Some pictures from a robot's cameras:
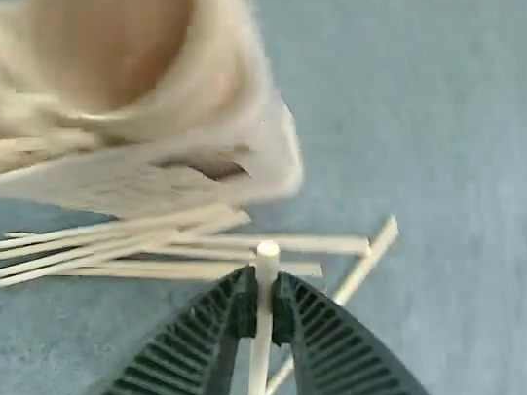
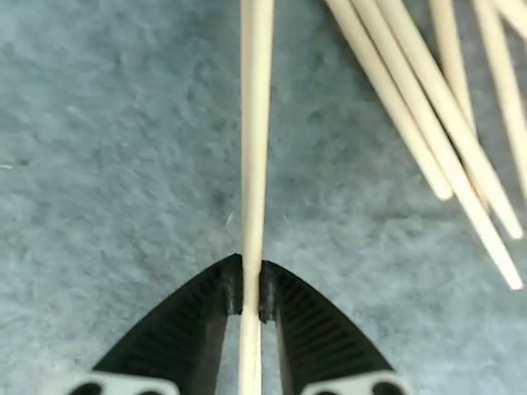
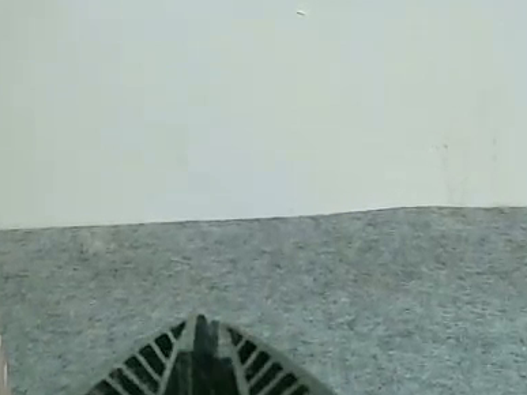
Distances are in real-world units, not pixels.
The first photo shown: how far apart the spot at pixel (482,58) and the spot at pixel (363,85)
~3.4 inches

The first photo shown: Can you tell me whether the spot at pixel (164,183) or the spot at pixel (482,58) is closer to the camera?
The spot at pixel (164,183)

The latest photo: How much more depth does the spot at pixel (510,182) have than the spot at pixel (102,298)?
~4.7 inches

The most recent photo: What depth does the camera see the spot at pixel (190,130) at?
~18.0 inches

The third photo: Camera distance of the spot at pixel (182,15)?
~16.7 inches

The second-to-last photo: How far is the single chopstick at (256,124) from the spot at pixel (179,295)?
~2.2 inches

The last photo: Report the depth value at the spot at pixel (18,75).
~16.8 inches

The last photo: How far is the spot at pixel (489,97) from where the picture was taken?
~18.6 inches

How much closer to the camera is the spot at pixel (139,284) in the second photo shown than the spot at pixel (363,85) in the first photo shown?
7.2 inches

